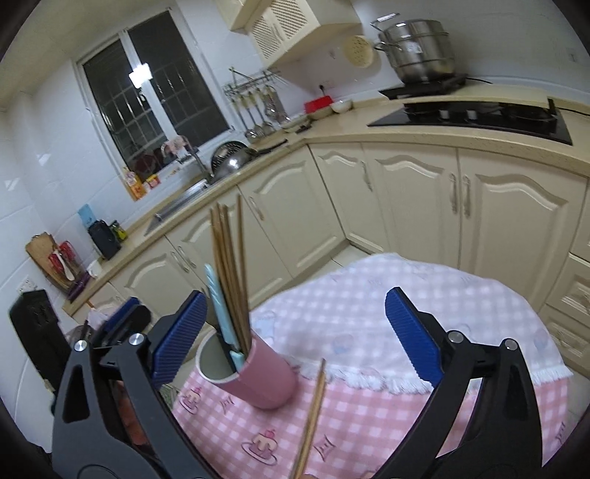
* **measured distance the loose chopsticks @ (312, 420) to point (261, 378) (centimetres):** 8.6
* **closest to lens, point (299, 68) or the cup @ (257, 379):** cup @ (257, 379)
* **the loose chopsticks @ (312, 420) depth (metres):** 0.192
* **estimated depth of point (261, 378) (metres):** 0.196
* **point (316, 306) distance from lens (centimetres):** 34.9
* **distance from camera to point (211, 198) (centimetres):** 101.2
